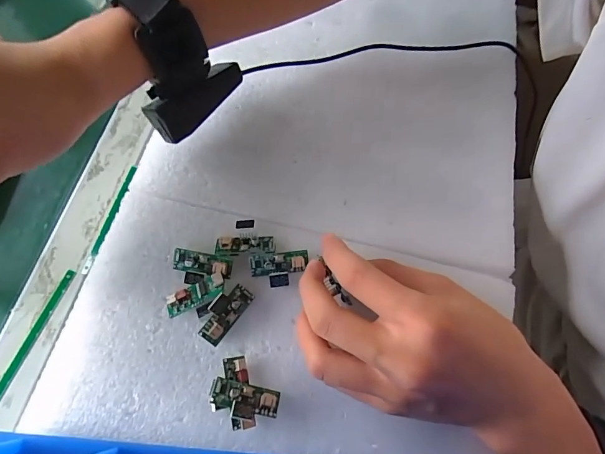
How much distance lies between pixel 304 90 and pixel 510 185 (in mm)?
176

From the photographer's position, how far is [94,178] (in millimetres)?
319

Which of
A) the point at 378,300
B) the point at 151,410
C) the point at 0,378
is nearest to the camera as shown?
the point at 378,300

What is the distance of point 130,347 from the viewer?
0.240m

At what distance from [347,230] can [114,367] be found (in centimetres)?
16.8

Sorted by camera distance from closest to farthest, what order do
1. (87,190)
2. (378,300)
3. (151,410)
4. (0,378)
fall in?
(378,300) < (151,410) < (0,378) < (87,190)

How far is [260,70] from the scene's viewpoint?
30.7 centimetres

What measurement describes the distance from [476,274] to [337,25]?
0.254m

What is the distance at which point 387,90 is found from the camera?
0.317 meters

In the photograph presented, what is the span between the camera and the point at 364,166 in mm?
289

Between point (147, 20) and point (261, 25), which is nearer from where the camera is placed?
point (147, 20)

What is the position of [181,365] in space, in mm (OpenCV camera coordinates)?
(-73, 83, 236)

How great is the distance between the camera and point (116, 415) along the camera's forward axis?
22.4 cm

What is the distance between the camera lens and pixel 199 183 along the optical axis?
27.8 centimetres

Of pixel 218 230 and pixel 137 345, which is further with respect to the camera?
pixel 218 230

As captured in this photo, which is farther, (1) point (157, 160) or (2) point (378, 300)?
(1) point (157, 160)

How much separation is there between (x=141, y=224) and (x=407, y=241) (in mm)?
183

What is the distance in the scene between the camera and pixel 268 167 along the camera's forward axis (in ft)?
0.945

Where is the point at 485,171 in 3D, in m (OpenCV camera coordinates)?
(0.137, -0.042, 0.283)

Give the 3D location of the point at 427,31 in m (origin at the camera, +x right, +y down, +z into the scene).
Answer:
(0.125, -0.195, 0.380)

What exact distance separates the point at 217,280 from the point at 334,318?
0.083 m

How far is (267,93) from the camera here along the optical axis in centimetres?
31.2

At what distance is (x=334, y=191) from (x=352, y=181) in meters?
0.016
